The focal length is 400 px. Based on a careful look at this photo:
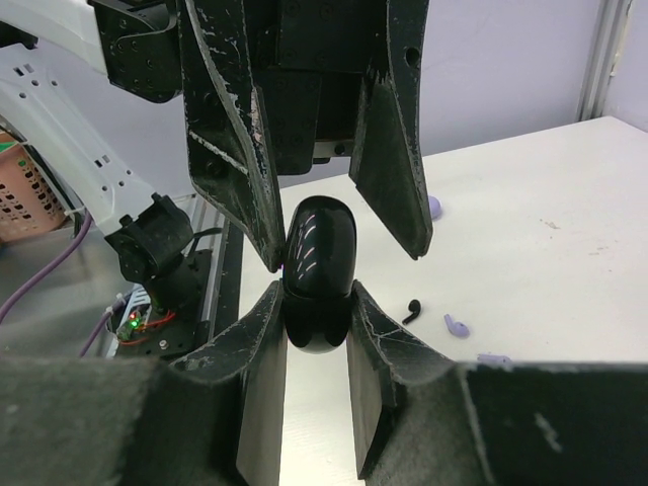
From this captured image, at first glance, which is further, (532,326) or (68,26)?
(532,326)

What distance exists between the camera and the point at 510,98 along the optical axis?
74.7 cm

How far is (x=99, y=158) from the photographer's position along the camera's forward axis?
1.352 feet

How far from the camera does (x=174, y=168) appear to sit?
0.758 m

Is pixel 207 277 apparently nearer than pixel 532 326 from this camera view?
No

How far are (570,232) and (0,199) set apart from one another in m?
0.927

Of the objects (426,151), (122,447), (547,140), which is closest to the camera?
(122,447)

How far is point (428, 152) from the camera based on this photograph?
0.797m

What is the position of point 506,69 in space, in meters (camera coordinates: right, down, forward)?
(0.332, -0.318, 0.712)

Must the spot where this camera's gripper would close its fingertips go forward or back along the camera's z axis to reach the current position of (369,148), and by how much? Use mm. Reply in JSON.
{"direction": "forward", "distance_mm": 24}

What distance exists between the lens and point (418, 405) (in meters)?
0.046

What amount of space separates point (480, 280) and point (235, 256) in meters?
0.352

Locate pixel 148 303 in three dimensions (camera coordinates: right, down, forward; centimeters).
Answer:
(-24.6, 8.2, 55.0)

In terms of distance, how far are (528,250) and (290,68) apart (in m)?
0.435

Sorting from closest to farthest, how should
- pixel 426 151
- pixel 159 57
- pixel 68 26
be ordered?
pixel 159 57 → pixel 68 26 → pixel 426 151

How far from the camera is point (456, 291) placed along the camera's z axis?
0.466 meters

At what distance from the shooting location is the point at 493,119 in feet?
2.521

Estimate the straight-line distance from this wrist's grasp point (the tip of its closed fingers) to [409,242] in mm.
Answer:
38

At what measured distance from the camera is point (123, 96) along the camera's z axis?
668mm

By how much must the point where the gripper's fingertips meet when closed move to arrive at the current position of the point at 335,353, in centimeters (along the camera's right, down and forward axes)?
(1.5, 10.3, 28.1)

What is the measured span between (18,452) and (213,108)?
0.152 m

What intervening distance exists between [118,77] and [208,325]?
12.34 inches

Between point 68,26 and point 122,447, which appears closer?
point 122,447

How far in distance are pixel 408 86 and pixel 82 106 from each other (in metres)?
0.704

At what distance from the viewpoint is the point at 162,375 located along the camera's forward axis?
0.124 ft

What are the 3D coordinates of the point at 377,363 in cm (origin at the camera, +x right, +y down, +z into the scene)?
(1.0, 2.3, 7.5)

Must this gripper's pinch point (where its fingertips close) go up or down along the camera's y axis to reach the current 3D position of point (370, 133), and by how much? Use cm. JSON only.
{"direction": "up", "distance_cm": 6.5}
